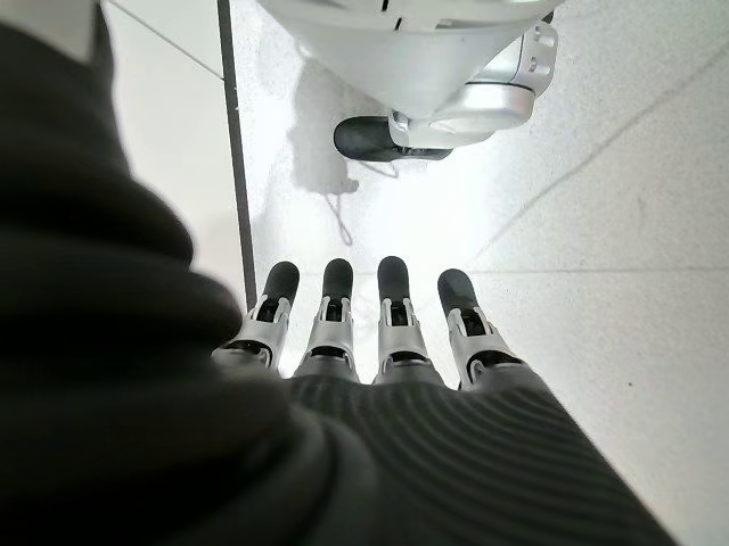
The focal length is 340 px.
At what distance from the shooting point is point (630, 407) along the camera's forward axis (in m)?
0.543

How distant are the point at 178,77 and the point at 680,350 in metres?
0.783

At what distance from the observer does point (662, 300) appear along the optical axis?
19.72 inches

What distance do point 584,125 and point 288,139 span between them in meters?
0.440

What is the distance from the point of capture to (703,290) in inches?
19.04

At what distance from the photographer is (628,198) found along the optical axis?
1.603 feet

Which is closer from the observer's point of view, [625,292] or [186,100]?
[186,100]

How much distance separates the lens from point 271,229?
0.587m

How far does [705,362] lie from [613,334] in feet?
0.444

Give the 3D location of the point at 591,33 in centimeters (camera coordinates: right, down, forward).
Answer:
(36.0, -34.0, 46.5)

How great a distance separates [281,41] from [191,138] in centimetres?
25.1

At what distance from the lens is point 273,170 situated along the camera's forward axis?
0.564 meters

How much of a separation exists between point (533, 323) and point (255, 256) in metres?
0.481

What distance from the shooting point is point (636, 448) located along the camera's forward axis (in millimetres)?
552

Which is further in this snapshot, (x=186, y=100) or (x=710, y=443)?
(x=710, y=443)

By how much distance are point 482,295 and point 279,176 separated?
389 mm

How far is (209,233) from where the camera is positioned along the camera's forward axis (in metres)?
0.449

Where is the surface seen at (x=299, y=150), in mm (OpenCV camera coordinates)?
(-58, -204, 551)

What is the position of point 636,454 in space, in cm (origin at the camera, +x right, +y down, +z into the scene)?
(50.2, 29.9, 55.3)

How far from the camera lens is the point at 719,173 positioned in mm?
457
